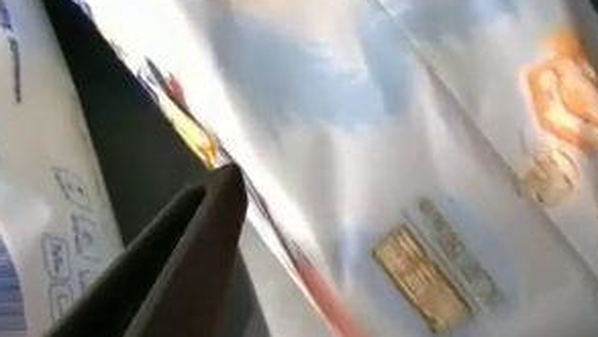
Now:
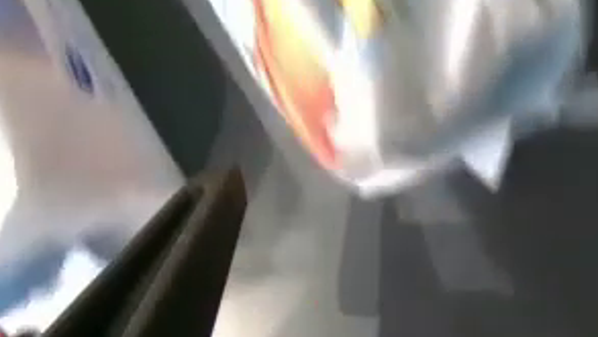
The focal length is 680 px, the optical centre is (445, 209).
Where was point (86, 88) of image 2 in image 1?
out of view
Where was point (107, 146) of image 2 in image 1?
out of view
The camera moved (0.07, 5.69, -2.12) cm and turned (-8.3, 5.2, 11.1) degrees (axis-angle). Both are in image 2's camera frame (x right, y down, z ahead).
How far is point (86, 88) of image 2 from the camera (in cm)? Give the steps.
Same point in image 1: out of view, so can't triangulate
Depth by eye: about 15.3 cm
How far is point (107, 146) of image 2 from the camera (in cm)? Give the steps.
Same point in image 1: out of view, so can't triangulate
Depth by eye: about 15.4 cm
